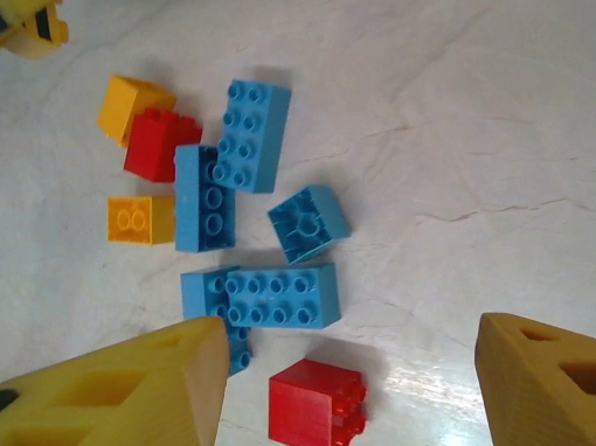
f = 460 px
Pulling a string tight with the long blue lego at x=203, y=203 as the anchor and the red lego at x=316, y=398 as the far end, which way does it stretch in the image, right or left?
right
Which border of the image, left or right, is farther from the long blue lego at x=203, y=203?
right
